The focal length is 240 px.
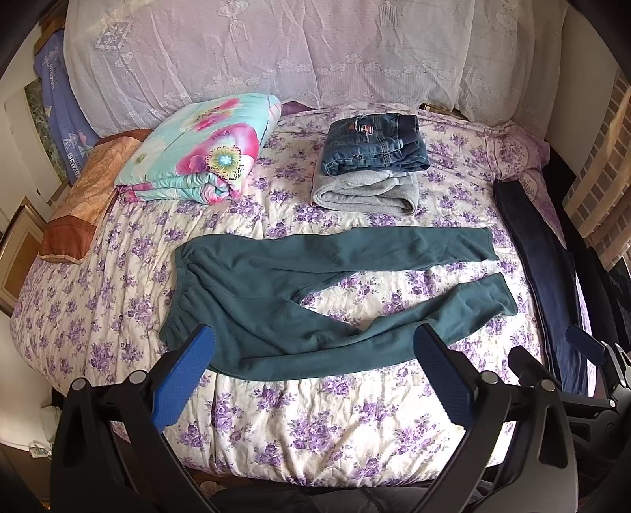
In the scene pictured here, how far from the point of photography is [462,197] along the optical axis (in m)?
0.557

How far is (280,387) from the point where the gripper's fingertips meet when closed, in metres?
0.264

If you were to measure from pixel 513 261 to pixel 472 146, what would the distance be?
39.1 centimetres

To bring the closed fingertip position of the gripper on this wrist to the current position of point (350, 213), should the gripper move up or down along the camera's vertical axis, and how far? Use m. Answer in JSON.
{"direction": "up", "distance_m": 0.136}

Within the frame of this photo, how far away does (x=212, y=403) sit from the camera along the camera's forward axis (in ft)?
1.009

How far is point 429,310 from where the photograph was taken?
0.392 meters

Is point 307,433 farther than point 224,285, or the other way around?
point 224,285

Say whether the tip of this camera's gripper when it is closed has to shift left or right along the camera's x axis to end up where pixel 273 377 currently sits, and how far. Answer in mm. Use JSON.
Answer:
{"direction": "left", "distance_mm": 62}

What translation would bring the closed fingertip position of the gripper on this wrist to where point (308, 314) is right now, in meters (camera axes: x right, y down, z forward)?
(-0.008, 0.056, 0.265)

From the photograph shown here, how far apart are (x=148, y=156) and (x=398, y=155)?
659 millimetres

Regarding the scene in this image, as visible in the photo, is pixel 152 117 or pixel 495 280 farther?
pixel 152 117

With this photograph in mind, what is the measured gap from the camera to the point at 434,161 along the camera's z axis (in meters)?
0.600

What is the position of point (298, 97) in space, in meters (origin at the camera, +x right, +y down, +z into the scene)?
(-0.052, -0.547, 0.686)

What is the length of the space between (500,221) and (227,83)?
3.115 ft

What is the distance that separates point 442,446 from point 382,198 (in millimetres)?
501

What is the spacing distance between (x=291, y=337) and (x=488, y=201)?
64.1cm

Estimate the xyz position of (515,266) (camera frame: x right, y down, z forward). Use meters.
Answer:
(0.487, 0.016, 0.434)

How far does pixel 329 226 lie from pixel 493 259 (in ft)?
1.280

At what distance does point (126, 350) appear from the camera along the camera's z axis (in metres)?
0.338

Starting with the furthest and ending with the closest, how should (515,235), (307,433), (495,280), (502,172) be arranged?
(502,172) → (515,235) → (495,280) → (307,433)

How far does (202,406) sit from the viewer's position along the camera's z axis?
0.989 feet

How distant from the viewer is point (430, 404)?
29.9 centimetres

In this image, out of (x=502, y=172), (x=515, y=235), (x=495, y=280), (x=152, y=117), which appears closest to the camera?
(x=495, y=280)

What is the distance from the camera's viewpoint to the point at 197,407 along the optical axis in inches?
11.80

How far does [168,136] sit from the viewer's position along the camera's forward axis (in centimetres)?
56.3

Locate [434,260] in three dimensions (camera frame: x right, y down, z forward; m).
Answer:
(0.240, 0.002, 0.441)

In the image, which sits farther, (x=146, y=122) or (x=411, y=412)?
(x=146, y=122)
